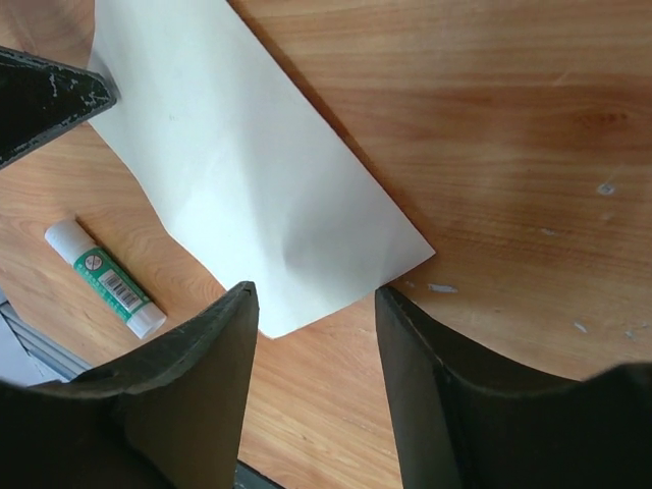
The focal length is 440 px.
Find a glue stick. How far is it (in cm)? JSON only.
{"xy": [67, 236], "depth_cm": 25.9}
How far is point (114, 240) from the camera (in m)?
0.254
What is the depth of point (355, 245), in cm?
14.6
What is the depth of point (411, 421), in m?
0.105
